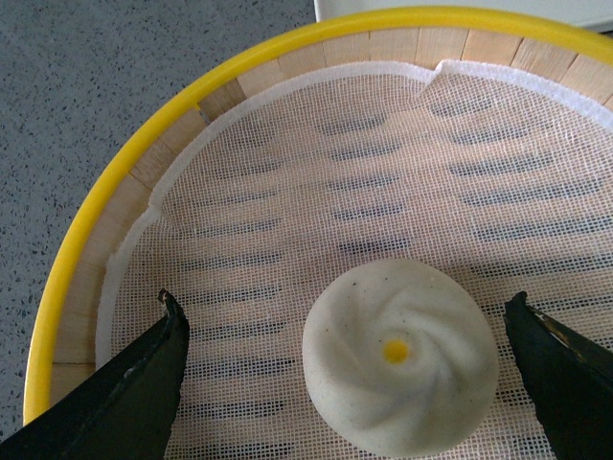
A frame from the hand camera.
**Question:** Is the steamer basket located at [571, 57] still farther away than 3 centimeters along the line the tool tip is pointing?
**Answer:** yes

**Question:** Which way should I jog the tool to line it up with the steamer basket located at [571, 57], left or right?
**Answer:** right

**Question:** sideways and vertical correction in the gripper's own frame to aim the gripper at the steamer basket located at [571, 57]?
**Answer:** 8.0 centimeters to the right; 5.5 centimeters up

